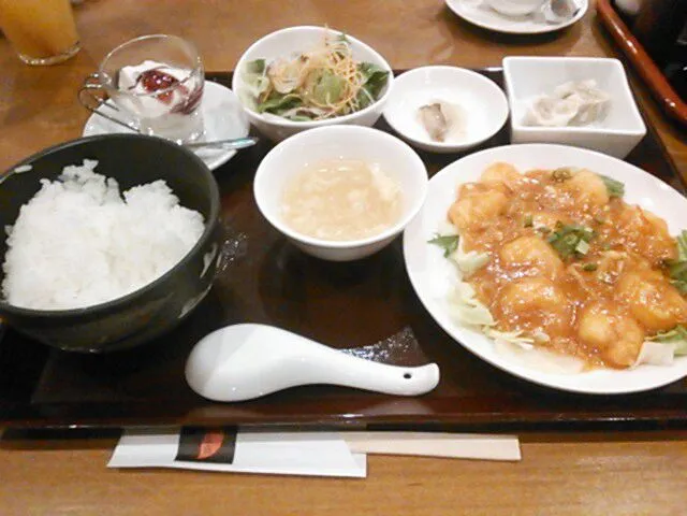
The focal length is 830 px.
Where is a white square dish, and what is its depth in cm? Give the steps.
Location: (567, 71)
Edge pixels: (503, 76), (645, 127)
Span in the image = √((645 - 503)² + (127 - 76)²) = 151 px
True span ≈ 11.0 cm
Distance from the camera = focal length × true span / span in the image = 830 × 11.0 / 151 = 60.5 cm
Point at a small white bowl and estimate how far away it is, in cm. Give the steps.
Location: (339, 149)
Edge pixels: (253, 186), (425, 177)
Span in the image = √((425 - 253)² + (186 - 177)²) = 172 px
True span ≈ 10.8 cm
Distance from the camera = focal length × true span / span in the image = 830 × 10.8 / 172 = 52.1 cm
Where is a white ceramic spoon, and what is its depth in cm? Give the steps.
Location: (289, 367)
Edge pixels: (188, 358), (437, 377)
Span in the image = √((437 - 188)² + (377 - 358)²) = 250 px
True span ≈ 13.7 cm
Distance from the camera = focal length × true span / span in the image = 830 × 13.7 / 250 = 45.5 cm
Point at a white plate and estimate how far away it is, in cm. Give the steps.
Location: (213, 119)
Edge pixels: (84, 128), (247, 122)
Span in the image = √((247 - 84)² + (128 - 122)²) = 163 px
True span ≈ 11.7 cm
Distance from the camera = focal length × true span / span in the image = 830 × 11.7 / 163 = 59.6 cm
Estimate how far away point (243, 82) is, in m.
0.60
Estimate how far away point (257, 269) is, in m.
0.52
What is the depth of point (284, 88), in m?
0.60
